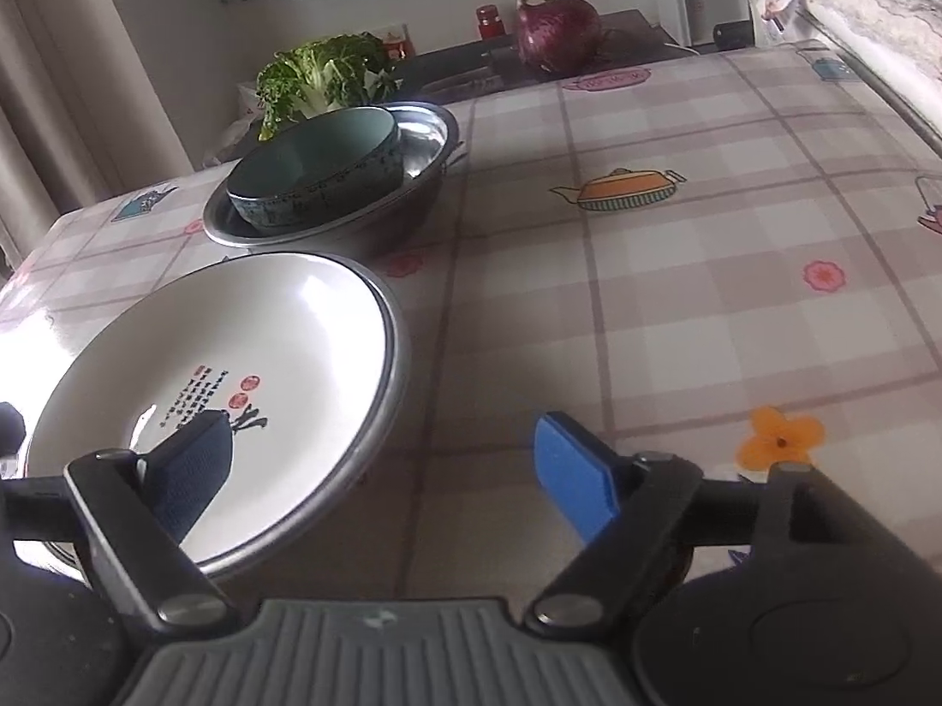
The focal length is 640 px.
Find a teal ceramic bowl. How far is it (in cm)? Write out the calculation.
Location: (345, 177)
Edge pixels: (233, 204), (398, 138)
Apparent size = √((398 - 233)² + (204 - 138)²) = 178 px
True size ≈ 10.5 cm
Distance from the camera = focal length × true size / apparent size = 640 × 10.5 / 178 = 37.8 cm
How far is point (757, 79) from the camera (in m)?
0.415
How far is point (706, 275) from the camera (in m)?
0.275
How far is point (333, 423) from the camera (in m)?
0.261
